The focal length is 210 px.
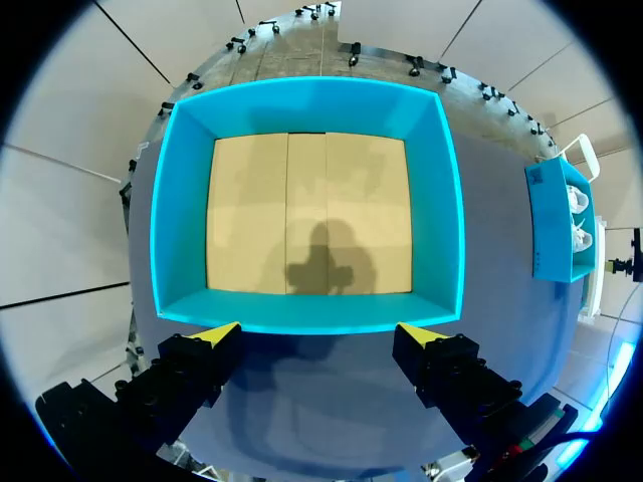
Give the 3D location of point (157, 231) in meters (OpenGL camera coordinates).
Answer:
(-0.202, 0.018, -0.207)

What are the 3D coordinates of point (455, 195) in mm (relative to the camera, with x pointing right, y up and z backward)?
(158, 59, -206)

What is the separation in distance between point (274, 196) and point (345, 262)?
0.16 metres

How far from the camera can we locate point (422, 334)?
0.08 metres

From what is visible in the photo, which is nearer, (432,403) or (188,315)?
(432,403)

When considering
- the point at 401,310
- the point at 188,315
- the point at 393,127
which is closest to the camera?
the point at 188,315

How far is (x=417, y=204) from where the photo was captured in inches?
12.46

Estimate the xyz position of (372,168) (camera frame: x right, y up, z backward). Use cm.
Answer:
(9.0, 13.3, -34.0)

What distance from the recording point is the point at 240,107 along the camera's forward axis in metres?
0.25

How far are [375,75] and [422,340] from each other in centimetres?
171.4

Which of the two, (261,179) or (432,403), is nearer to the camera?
(432,403)

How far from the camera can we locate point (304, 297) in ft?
1.06

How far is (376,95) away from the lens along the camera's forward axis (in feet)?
0.75

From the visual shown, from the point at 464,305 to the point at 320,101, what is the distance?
0.45 m

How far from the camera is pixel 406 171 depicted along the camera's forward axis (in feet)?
1.12

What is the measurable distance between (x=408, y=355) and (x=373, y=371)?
12.80 inches

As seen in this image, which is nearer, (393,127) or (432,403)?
(432,403)

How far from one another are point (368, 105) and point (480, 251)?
34.9 centimetres

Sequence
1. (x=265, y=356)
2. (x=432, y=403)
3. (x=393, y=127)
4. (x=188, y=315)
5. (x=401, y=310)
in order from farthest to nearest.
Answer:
(x=265, y=356), (x=393, y=127), (x=401, y=310), (x=188, y=315), (x=432, y=403)

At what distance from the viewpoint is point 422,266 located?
0.996 ft

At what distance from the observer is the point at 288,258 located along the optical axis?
340 millimetres

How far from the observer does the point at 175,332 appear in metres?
0.34

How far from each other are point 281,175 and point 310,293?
202 millimetres
